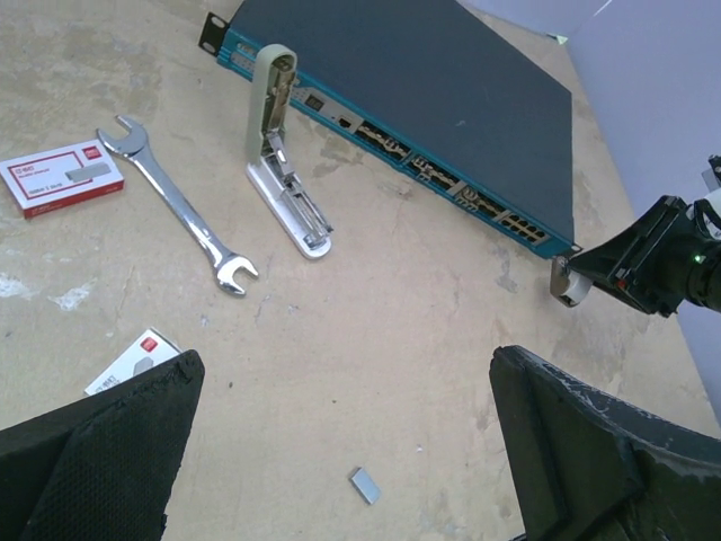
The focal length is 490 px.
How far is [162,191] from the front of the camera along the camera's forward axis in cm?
38.8

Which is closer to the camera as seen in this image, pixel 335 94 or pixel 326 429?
pixel 326 429

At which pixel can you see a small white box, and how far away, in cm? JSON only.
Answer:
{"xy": [132, 361], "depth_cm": 32.2}

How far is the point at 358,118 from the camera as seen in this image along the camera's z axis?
0.486 meters

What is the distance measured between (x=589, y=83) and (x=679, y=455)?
955 millimetres

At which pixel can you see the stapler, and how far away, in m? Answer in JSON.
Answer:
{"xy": [279, 169], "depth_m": 0.416}

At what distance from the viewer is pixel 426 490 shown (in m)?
0.407

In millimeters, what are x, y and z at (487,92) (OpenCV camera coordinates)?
(159, -222, 600)

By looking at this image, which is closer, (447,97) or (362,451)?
(362,451)

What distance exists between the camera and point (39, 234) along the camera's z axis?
0.337m

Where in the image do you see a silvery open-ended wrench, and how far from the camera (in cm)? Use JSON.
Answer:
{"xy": [177, 203], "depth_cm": 38.9}

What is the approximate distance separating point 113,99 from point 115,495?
0.384 meters

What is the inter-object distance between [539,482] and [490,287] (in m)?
0.433

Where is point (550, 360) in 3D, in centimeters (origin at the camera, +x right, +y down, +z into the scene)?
(21.7, 10.2, 54.1)

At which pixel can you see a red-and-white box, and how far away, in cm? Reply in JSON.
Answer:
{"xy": [60, 176], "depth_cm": 34.3}

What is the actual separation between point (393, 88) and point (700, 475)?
505 mm

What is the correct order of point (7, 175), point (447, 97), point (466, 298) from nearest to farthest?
point (7, 175), point (466, 298), point (447, 97)

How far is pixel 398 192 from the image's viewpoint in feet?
1.708

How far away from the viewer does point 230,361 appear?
36.8 centimetres

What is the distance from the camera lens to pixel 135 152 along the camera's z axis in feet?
1.275

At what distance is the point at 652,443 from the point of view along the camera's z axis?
0.245 feet
